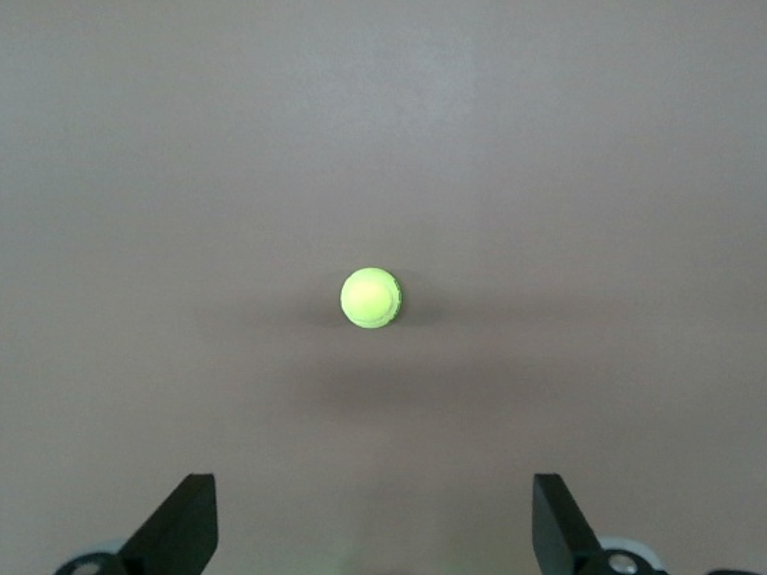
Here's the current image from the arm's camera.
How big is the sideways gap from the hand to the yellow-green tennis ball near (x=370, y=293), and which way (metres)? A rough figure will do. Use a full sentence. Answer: To be in line with the yellow-green tennis ball near (x=370, y=293), the fingertips should slide 0.03 m left.
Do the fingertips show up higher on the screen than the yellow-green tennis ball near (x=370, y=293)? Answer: No.
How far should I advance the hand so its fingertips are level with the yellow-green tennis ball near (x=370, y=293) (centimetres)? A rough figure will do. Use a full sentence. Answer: The forward offset of the yellow-green tennis ball near (x=370, y=293) from the gripper's fingertips along the gripper's pointing direction is 41 cm.
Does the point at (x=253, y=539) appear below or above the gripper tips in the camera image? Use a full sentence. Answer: In the camera image, the point at (x=253, y=539) is below the gripper tips.
